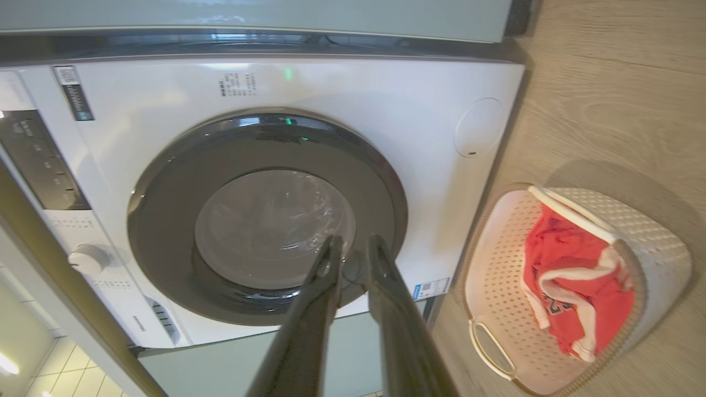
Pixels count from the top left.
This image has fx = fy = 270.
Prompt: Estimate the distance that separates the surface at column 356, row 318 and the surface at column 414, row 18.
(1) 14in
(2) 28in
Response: 2

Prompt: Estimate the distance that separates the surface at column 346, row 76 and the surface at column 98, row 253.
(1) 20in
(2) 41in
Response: 1

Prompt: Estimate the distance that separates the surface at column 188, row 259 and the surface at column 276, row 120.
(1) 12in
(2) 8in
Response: 1

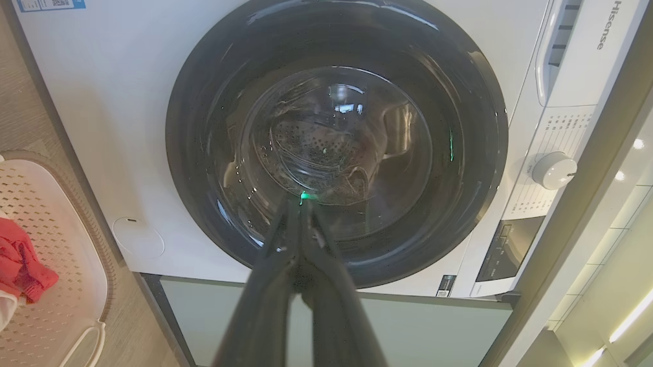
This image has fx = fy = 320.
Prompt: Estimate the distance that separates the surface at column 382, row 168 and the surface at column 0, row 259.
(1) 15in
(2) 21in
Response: 2

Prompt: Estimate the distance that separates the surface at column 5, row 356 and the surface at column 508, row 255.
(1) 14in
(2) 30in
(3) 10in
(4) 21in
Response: 2

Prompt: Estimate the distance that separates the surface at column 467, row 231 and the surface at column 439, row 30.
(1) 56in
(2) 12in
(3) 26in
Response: 2

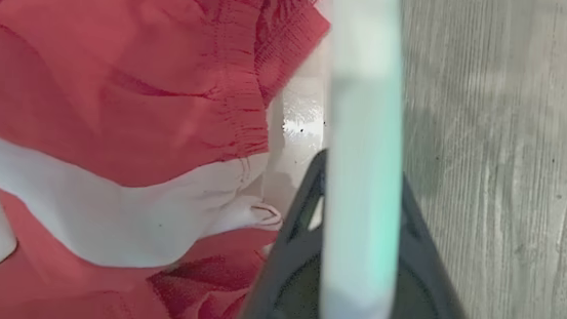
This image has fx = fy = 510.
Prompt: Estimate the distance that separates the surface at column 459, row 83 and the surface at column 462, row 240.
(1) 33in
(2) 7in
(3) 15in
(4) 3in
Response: 4

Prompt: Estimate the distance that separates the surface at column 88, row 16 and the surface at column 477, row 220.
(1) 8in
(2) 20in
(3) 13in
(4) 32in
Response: 1

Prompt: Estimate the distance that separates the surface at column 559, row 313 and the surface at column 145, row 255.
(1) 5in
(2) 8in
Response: 2

